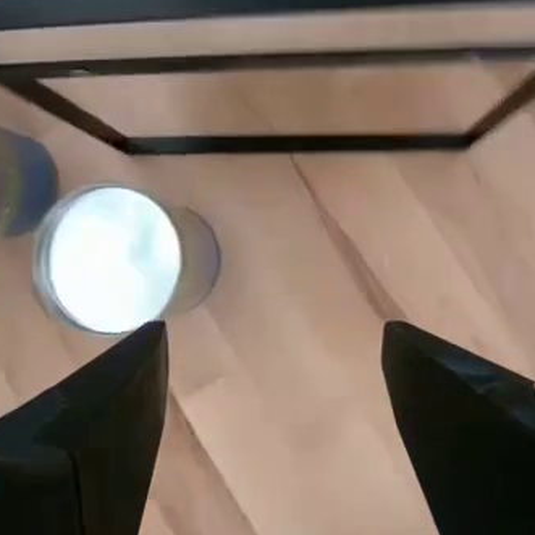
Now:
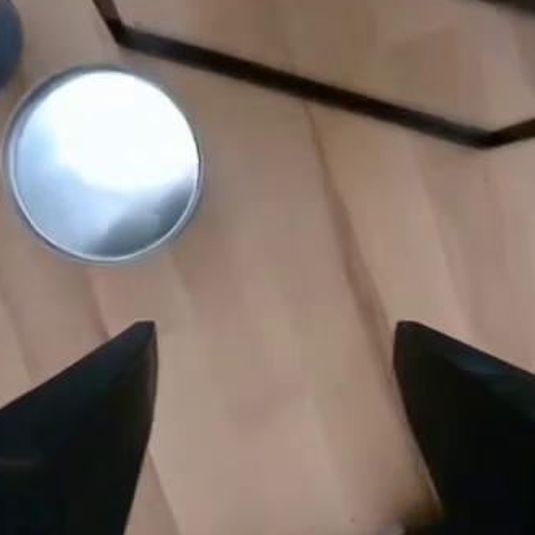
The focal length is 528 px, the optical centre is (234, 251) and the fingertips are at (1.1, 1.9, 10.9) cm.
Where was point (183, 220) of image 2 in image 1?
[177, 286]
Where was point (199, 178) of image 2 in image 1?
[180, 252]
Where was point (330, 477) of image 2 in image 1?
[393, 479]
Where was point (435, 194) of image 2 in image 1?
[427, 200]
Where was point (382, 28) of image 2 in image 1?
[335, 79]
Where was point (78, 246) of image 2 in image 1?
[105, 325]
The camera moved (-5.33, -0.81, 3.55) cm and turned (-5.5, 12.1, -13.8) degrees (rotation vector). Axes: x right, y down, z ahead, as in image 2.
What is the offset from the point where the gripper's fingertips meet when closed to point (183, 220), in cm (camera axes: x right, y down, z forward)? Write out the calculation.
Same point in image 1: (177, 286)
Lens distortion: small
Corrected for the turn = (177, 286) rotated by (5.5, -12.1, 13.8) degrees = (60, 207)
Shift in x = 60 - 183 = -123 px
Pixels from centre = 60 - 234 = -174 px
Depth = (focal length * move right - pixels from centre * move ahead) / shift = (528 * (-5.33) - (-174) * 3.55) / (-123) = (-2814.24 - (-617.7)) / (-123) = -2196.54 / (-123) = 17.9 cm
Right of the camera = (x - centre x) * depth / focal length = (183 - 234) * 17.9 / 528 = -1.7 cm
Down from the camera = (y - centre y) * depth / focal length = (220 - 251) * 17.9 / 528 = -1.1 cm
From the fingertips = (right, down, depth) - fingertips = (-1.7, -1.1, 17.9) - (1.1, 1.9, 10.9) = (-2.8, -3.0, 7.0) cm
Between the fingers? no
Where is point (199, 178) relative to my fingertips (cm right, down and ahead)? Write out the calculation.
Same point in image 1: (180, 252)
Lens distortion: small
Corrected for the turn = (180, 252) rotated by (5.5, -12.1, 13.8) degrees = (71, 173)
Shift in x = 71 - 199 = -128 px
Pixels from centre = 71 - 234 = -163 px
Depth = (focal length * move right - pixels from centre * move ahead) / shift = (528 * (-5.33) - (-163) * 3.55) / (-128) = (-2814.24 - (-578.65)) / (-128) = -2235.59 / (-128) = 17.5 cm
Right of the camera = (x - centre x) * depth / focal length = (199 - 234) * 17.5 / 528 = -1.2 cm
Down from the camera = (y - centre y) * depth / focal length = (178 - 251) * 17.5 / 528 = -2.4 cm
From the fingertips = (right, down, depth) - fingertips = (-1.2, -2.4, 17.5) - (1.1, 1.9, 10.9) = (-2.3, -4.3, 6.6) cm
Between the fingers? no
